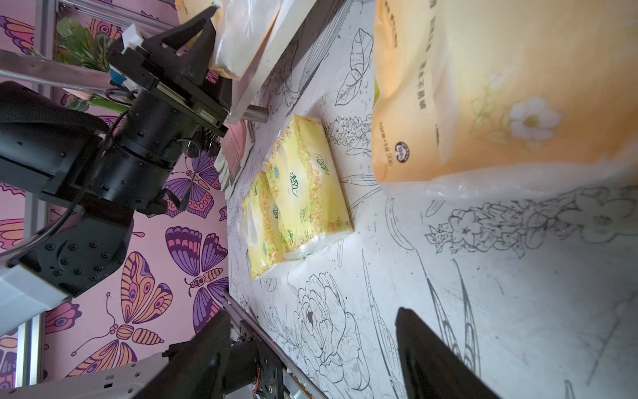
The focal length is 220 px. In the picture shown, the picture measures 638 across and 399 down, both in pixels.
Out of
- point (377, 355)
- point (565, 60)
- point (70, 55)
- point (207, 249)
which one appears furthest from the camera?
point (207, 249)

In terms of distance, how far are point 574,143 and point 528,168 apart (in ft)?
0.04

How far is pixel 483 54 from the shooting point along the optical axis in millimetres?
89

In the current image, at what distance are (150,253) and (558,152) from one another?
762 mm

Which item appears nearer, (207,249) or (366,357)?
(366,357)

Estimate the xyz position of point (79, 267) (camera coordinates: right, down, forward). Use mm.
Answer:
(-228, 65, 218)

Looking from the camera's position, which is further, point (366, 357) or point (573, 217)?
point (366, 357)

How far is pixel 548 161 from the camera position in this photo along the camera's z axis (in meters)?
0.08

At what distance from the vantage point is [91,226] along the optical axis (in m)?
0.21

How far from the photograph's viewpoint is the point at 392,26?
137 mm

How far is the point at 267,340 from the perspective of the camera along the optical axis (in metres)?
0.39

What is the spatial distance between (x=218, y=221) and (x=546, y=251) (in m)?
0.73

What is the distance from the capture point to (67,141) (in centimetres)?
19.1

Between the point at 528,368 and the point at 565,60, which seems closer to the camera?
the point at 565,60

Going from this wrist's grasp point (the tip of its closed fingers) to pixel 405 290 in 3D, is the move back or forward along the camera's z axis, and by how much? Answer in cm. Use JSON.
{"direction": "forward", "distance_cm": 7.4}

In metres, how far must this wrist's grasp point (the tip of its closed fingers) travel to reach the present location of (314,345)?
0.21

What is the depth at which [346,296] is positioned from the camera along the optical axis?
0.742ft

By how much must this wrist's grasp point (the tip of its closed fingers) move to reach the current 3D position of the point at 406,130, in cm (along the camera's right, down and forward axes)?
(4.9, -8.3, 2.5)

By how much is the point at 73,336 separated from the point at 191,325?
246 millimetres

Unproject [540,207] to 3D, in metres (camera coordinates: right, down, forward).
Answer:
(0.111, 0.005, 0.110)

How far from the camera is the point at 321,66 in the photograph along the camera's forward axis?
0.26 metres

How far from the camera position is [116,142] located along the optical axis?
8.23 inches

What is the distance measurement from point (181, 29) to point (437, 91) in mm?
227

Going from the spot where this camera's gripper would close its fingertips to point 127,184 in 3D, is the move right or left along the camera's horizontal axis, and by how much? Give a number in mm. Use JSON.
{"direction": "left", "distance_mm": 184}

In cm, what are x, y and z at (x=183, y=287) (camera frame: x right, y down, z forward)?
(-37.2, 24.4, 64.0)

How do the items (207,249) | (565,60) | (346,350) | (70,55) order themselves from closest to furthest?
1. (565,60)
2. (346,350)
3. (70,55)
4. (207,249)

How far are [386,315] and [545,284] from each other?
107mm
